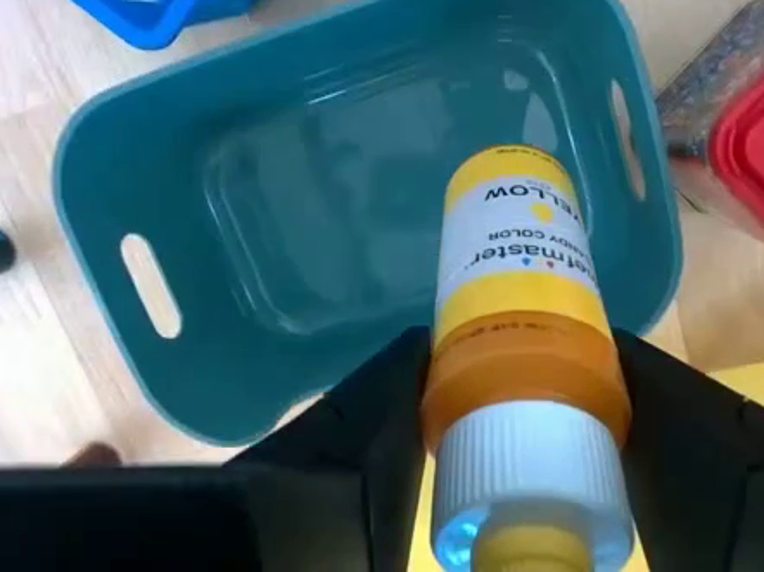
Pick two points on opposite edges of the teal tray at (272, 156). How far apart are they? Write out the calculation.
True size: about 15.1 cm
Edges: (86, 277), (656, 119)
Apparent size = sqrt((656 - 86)^2 + (277 - 119)^2) = 591 px
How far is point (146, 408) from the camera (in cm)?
23.1
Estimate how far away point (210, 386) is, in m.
0.18
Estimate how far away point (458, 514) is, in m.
0.07
